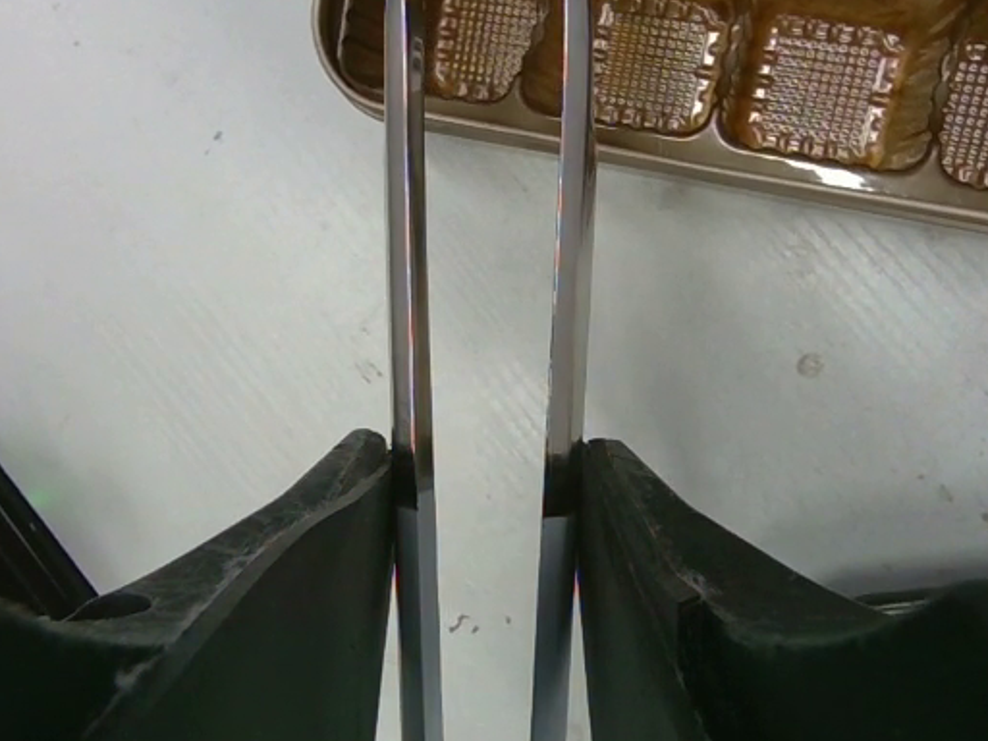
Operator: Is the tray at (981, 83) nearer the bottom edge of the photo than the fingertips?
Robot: no
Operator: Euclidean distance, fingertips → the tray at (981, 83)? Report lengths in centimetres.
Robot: 15
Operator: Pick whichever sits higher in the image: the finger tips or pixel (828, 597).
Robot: the finger tips
